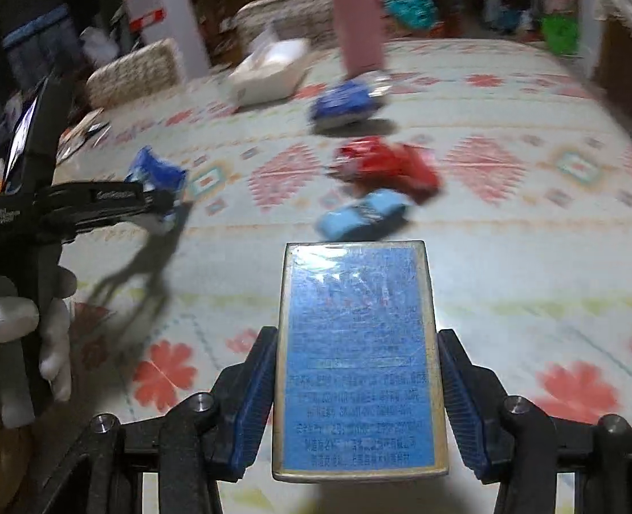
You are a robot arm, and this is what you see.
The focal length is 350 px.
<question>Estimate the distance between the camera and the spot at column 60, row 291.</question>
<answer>Depth: 18.7 centimeters.</answer>
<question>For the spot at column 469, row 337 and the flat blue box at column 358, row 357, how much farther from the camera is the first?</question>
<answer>Looks like 7.3 centimeters.</answer>
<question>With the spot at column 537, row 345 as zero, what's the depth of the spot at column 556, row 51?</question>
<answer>The spot at column 556, row 51 is farther by 183.3 centimeters.</answer>
